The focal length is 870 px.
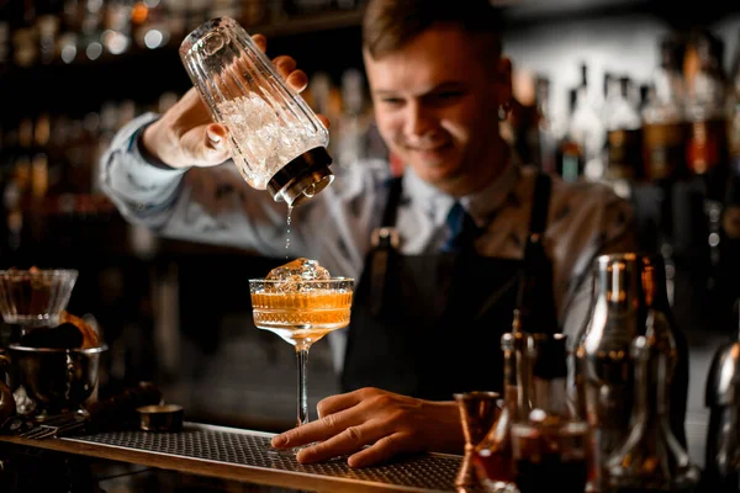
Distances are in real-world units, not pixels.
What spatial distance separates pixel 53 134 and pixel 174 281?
1086 millimetres

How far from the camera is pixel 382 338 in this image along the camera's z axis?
2.04 m

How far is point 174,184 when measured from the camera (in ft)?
6.43

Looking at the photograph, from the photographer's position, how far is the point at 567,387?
0.95 meters

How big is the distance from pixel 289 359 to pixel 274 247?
98 centimetres

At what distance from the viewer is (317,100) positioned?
10.4ft

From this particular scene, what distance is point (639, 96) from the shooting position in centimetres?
266

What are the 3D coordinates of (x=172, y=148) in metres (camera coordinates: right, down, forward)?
(-0.37, -0.18, 1.61)

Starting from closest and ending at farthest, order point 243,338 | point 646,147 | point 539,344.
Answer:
1. point 539,344
2. point 646,147
3. point 243,338

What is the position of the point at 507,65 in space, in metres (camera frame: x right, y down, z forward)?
(0.32, -0.42, 2.03)

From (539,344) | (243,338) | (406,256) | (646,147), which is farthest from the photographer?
(243,338)

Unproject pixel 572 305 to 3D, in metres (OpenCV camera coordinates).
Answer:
(0.47, 0.14, 2.03)

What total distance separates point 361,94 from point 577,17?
80 centimetres

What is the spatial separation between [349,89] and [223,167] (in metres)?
0.91

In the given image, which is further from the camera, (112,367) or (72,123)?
(72,123)

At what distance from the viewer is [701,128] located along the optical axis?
2.40 metres

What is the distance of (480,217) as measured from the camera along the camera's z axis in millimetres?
2113

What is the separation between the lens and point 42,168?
4.00m

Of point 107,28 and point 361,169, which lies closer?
point 361,169

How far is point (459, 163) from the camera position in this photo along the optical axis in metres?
1.92

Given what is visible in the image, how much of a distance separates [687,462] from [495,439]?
20 cm

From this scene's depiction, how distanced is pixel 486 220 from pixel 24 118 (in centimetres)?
305
